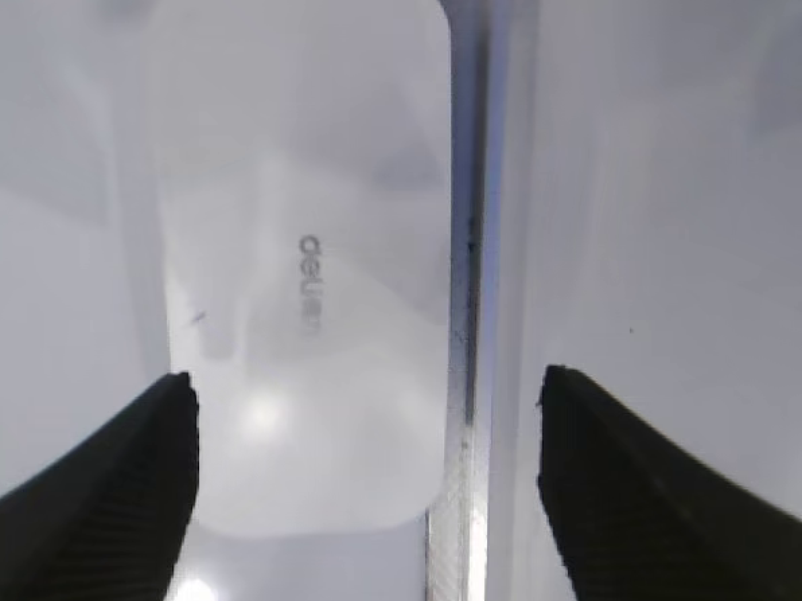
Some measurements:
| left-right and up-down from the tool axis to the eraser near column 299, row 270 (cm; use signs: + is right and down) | (-1.5, -1.3) |
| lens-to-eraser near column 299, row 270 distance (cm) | 14.6 |
